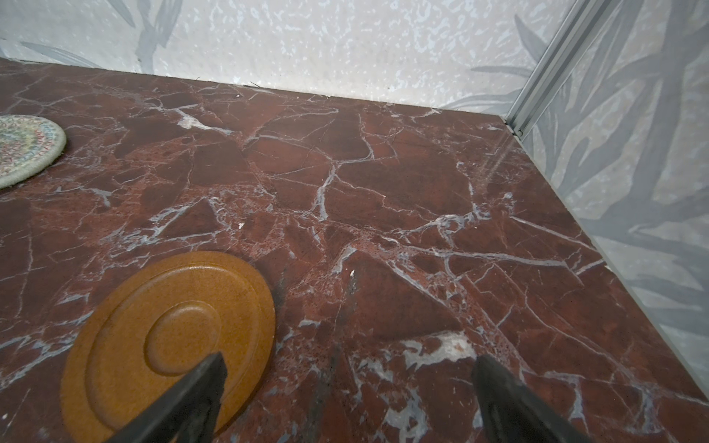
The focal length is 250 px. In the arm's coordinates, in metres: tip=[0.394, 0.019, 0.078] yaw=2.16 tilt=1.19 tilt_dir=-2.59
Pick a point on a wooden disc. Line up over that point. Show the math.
Wooden disc: pixel (193, 306)
Spot straight below the gripper: (330, 399)
Error right in the picture ≈ -0.090 m
Error up in the picture ≈ 0.045 m
Picture right, in the arm's axes = (cos(yaw), sin(yaw)) = (cos(2.16), sin(2.16)) = (-0.556, 0.831)
Picture up, in the arm's axes = (-sin(yaw), cos(yaw)) = (-0.831, -0.556)
Move = error right · picture right + error up · picture up = -0.090 · (-0.556, 0.831) + 0.045 · (-0.831, -0.556) = (0.013, -0.100) m
Goal = tip + move = (0.394, 0.019) + (0.013, -0.100) = (0.407, -0.081) m
Distance to move = √(0.013² + (-0.100)²) = 0.101 m
Lined up before moving (within 0.02 m)? 0.101 ≥ 0.02, so no
